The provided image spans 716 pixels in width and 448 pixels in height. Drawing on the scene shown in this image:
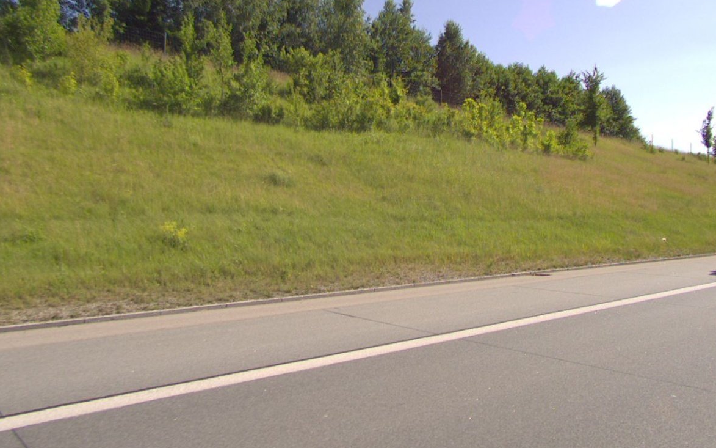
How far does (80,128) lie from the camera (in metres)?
16.7

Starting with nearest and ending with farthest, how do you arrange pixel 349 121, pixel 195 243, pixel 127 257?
pixel 127 257, pixel 195 243, pixel 349 121

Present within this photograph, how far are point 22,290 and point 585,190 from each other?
26.4m

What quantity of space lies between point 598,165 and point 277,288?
33043 mm

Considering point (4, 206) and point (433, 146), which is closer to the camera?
point (4, 206)

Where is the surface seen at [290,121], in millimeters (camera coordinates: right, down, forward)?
(-2742, -3988, 24277)

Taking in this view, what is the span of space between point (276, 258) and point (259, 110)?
12220 mm

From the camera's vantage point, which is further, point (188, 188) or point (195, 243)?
point (188, 188)

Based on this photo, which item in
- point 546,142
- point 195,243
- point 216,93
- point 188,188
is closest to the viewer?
point 195,243

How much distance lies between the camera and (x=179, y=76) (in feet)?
69.8

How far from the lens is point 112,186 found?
13.4 m

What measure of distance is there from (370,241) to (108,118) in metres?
9.20

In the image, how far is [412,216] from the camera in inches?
727

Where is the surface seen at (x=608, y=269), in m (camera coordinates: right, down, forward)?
(6.76, 1.16, 16.56)

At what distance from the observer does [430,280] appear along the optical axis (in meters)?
13.5

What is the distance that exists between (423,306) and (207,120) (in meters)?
13.7

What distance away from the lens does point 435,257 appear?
15.6m

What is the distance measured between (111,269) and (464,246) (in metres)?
9.67

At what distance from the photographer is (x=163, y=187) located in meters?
14.7

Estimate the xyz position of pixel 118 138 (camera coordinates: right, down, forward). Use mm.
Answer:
(-6756, -2316, 16837)

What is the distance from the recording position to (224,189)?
15.5 m

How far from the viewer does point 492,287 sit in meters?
12.0

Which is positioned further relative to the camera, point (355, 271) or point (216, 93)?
point (216, 93)
